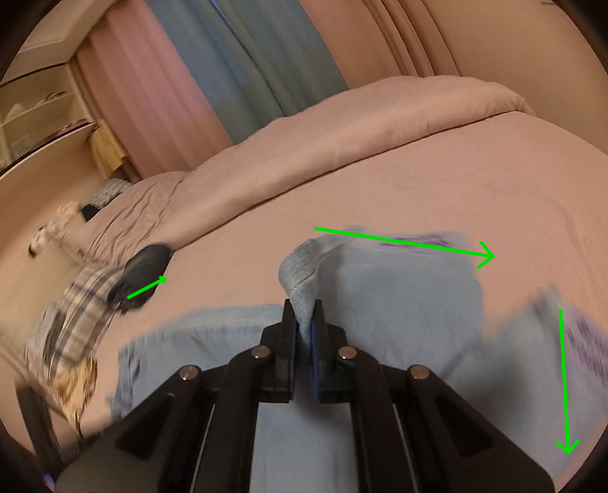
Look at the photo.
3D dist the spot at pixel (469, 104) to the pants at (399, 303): 23.0 inches
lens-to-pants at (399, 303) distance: 6.6 inches
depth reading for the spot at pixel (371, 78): 39.3 inches
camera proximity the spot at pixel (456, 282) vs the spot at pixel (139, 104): the spot at pixel (456, 282)
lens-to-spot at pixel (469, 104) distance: 15.6 inches
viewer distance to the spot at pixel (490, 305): 6.2 inches
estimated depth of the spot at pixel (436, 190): 12.4 inches
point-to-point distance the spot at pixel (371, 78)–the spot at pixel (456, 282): 51.1 inches
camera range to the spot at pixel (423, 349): 5.6 inches
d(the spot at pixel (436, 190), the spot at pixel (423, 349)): 10.5 inches
